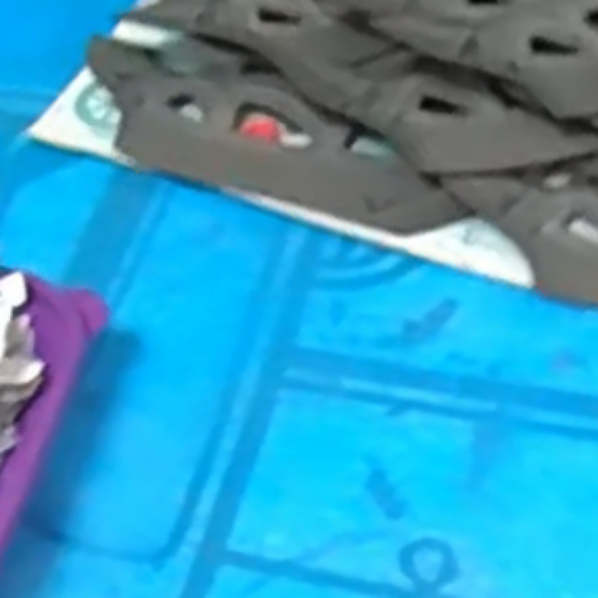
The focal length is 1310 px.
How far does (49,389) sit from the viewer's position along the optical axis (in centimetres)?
49.0

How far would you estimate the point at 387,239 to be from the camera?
591mm

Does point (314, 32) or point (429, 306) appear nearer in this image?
point (429, 306)

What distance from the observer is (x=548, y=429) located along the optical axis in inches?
20.48

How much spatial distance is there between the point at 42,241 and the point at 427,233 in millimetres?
170

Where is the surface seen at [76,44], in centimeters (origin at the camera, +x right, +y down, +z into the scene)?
(-11.5, -13.1, 67.9)

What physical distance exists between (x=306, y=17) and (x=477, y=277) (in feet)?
0.581

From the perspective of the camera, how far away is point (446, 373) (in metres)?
0.541

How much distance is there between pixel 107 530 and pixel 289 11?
0.300m

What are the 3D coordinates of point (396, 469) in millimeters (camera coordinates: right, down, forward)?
(37, 65, 506)

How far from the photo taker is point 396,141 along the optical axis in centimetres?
61.1

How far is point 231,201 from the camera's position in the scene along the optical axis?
60.8cm

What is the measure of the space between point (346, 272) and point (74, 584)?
19.2cm

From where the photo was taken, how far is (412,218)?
0.593 m

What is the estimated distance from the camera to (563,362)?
0.542 meters

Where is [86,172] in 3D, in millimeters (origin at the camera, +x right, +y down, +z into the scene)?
(-100, -60, 619)

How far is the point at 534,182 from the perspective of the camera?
23.78 inches

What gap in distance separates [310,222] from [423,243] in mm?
51

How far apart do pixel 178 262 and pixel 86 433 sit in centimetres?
10.6
